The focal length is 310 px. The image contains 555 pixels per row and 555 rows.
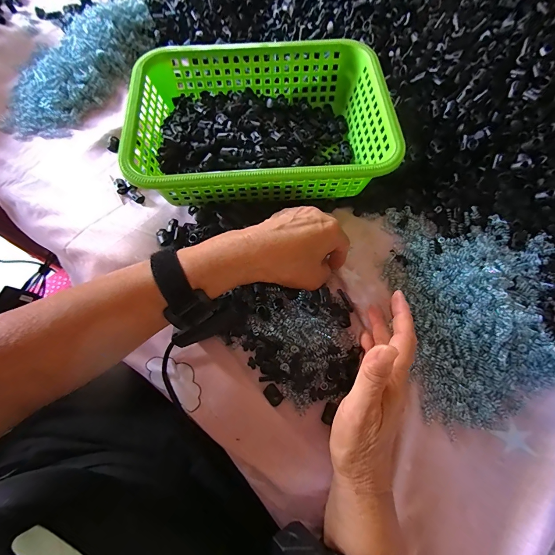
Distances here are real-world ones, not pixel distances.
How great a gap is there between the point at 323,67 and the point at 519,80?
23.0cm

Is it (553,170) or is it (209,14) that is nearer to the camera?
(553,170)

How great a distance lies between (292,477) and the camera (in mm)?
272

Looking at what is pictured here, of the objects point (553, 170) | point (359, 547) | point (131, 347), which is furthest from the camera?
point (553, 170)

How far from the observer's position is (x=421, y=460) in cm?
29.0

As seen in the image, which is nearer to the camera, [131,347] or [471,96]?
[131,347]

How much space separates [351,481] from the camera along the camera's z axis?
0.230 m

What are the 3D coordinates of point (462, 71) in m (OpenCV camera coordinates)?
(0.216, -0.240, 0.367)

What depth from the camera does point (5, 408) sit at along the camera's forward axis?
0.217 m

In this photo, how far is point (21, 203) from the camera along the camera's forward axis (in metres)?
0.399

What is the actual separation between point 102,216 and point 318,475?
1.203 feet

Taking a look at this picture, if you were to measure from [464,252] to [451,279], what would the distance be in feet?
0.127

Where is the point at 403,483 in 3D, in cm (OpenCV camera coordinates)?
(11.4, 18.6, 28.3)

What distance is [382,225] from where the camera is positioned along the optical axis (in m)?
0.395

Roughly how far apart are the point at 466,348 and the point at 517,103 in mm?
284

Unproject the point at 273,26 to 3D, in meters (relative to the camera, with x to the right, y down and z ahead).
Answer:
(-0.006, -0.386, 0.482)

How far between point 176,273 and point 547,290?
15.42 inches

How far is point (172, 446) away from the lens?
321 mm

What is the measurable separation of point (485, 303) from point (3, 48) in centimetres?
81.0

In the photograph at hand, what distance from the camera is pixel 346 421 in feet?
0.746

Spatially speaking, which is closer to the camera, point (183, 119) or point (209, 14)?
point (183, 119)

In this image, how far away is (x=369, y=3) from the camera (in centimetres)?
40.9

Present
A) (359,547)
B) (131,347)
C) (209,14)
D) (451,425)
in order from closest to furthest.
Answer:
(359,547) < (131,347) < (451,425) < (209,14)
